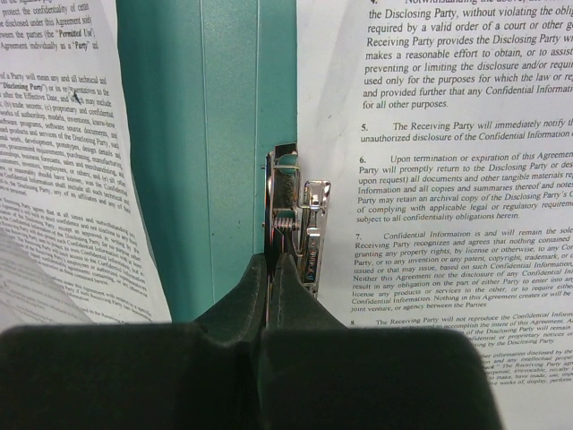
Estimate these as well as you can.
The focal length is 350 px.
- How far into the scene is the spot at pixel [292, 190], counting from the camera? Answer in millimetres.
= 144
- How much farther than the spot at pixel [290, 368] is the spot at pixel [189, 256] from the camera? Answer in millimetres.
= 152
- Which of these two is further from the camera: the spot at pixel [303, 309], the spot at pixel [392, 320]?
= spot at pixel [392, 320]
- Tell me the distance between the spot at pixel [239, 289] and the spot at pixel [392, 320]. Answer in millimetres.
= 106
- Can you estimate how far the spot at pixel [189, 256] is from the spot at pixel [303, 309]? Answer in millimetres.
= 110
